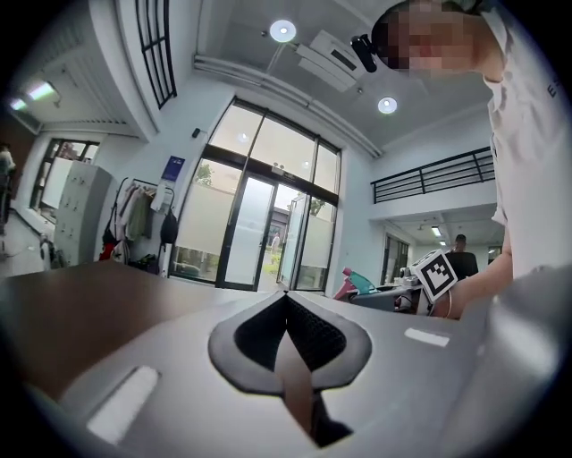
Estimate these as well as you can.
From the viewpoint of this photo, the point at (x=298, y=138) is 330 cm away.
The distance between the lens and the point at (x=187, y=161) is 192 cm.
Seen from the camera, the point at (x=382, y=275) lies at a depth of 444 cm.
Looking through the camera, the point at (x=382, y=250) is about 402 cm away.
